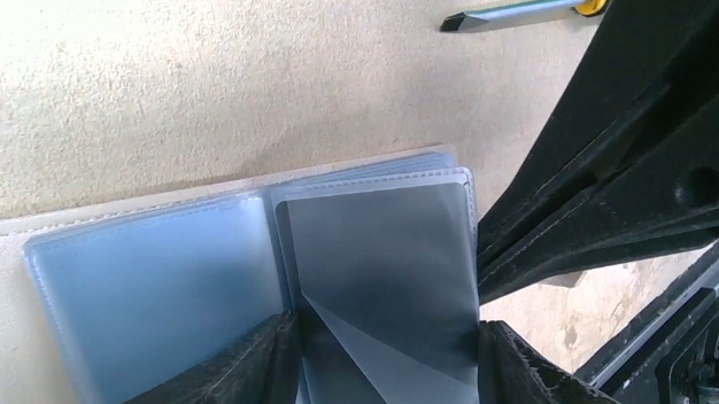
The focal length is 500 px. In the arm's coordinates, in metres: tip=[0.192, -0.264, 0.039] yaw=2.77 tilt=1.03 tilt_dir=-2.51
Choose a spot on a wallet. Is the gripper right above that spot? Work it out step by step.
Wallet: at (342, 246)
Where the gripper would land: (390, 328)
Error right in the image ≈ -0.013 m
Error up in the image ≈ 0.025 m
Image right, in the arm's axes = (cos(yaw), sin(yaw)) = (cos(2.77), sin(2.77)) = (-0.932, 0.363)
Image up, in the arm's axes = (-sin(yaw), cos(yaw)) = (-0.363, -0.932)
Move = error right * image right + error up * image up = -0.013 * (-0.932, 0.363) + 0.025 * (-0.363, -0.932) = (0.003, -0.028) m
Target = tip + move = (0.192, -0.264) + (0.003, -0.028) = (0.195, -0.292) m
Length of the move = sqrt(0.003^2 + (-0.028)^2) = 0.028 m
Lined up (within 0.02 m)? 0.028 >= 0.02, so no
